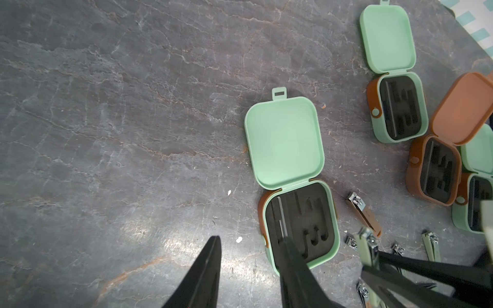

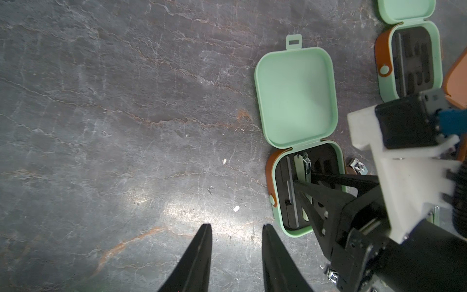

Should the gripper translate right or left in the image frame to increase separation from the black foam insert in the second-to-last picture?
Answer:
left
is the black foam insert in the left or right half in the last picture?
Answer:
right
